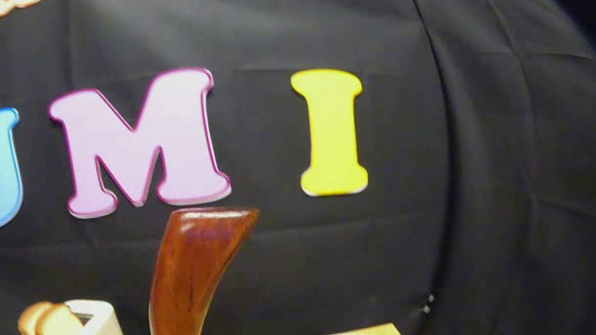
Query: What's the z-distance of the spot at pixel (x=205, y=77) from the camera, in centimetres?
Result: It's about 60.1 cm away.
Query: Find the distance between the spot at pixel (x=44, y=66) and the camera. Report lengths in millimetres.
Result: Close to 505 mm.
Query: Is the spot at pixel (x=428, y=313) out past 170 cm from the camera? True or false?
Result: False
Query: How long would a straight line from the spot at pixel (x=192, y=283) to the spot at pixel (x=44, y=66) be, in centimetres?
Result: Roughly 73.5 cm in a straight line.
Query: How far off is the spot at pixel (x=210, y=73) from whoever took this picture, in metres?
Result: Estimated at 0.604 m.
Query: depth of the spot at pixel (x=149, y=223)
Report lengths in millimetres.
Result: Around 578 mm.
